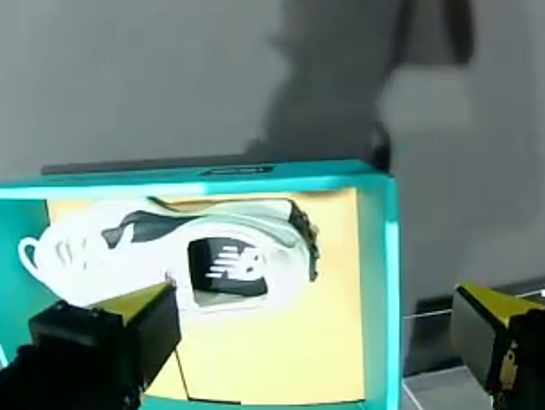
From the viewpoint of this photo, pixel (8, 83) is 388 mm away.
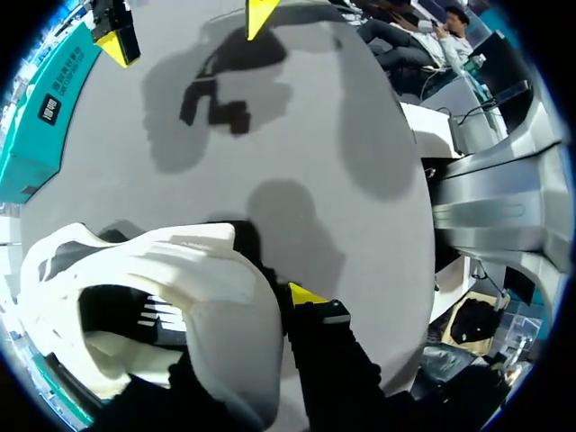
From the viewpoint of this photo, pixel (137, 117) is 179 mm away.
